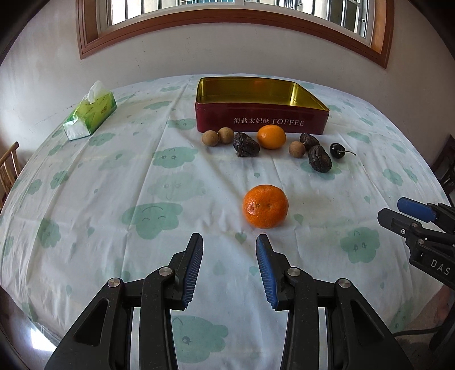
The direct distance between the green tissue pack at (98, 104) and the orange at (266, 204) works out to 43.6 cm.
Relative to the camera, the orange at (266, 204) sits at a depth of 14.9 cm.
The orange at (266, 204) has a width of 4.2 cm.
